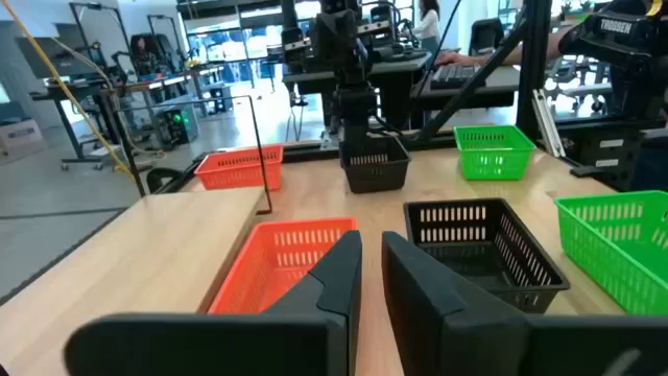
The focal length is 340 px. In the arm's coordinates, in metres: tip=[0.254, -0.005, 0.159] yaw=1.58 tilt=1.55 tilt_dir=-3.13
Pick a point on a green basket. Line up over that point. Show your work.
Green basket: pixel (613, 225)
Spot straight below the gripper: below the image
Offset right in the image: about 0.291 m
Offset up in the image: about 0.250 m
Image right, in the arm's axes = (cos(yaw), sin(yaw)) = (cos(1.58), sin(1.58)) = (-0.009, 1.000)
Image up, in the arm's axes = (-sin(yaw), cos(yaw)) = (-1.000, -0.009)
Move = offset right * image right + offset up * image up = 0.291 * (-0.009, 1.000) + 0.250 * (-1.000, -0.009) = (-0.253, 0.289) m
New position = tip + move = (0.254, -0.005) + (-0.253, 0.289) = (0.001, 0.284) m
Length of the move = sqrt((-0.253)^2 + 0.289^2) = 0.384 m
Lined up to begin with (within 0.02 m)? 0.384 >= 0.02, so no
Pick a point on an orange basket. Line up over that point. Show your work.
Orange basket: pixel (286, 245)
Spot straight below the gripper: below the image
Offset right in the image: about -0.086 m
Offset up in the image: about 0.253 m
Image right, in the arm's axes = (cos(yaw), sin(yaw)) = (cos(1.58), sin(1.58)) = (-0.009, 1.000)
Image up, in the arm's axes = (-sin(yaw), cos(yaw)) = (-1.000, -0.009)
Move = offset right * image right + offset up * image up = -0.086 * (-0.009, 1.000) + 0.253 * (-1.000, -0.009) = (-0.252, -0.088) m
New position = tip + move = (0.254, -0.005) + (-0.252, -0.088) = (0.002, -0.093) m
Length of the move = sqrt((-0.252)^2 + (-0.088)^2) = 0.267 m
Lined up to begin with (within 0.02 m)? 0.267 >= 0.02, so no
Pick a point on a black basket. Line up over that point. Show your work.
Black basket: pixel (472, 233)
Spot straight below the gripper: below the image
Offset right in the image: about 0.140 m
Offset up in the image: about 0.275 m
Image right, in the arm's axes = (cos(yaw), sin(yaw)) = (cos(1.58), sin(1.58)) = (-0.009, 1.000)
Image up, in the arm's axes = (-sin(yaw), cos(yaw)) = (-1.000, -0.009)
Move = offset right * image right + offset up * image up = 0.140 * (-0.009, 1.000) + 0.275 * (-1.000, -0.009) = (-0.276, 0.138) m
New position = tip + move = (0.254, -0.005) + (-0.276, 0.138) = (-0.022, 0.133) m
Length of the move = sqrt((-0.276)^2 + 0.138^2) = 0.309 m
Lined up to begin with (within 0.02 m)? 0.309 >= 0.02, so no
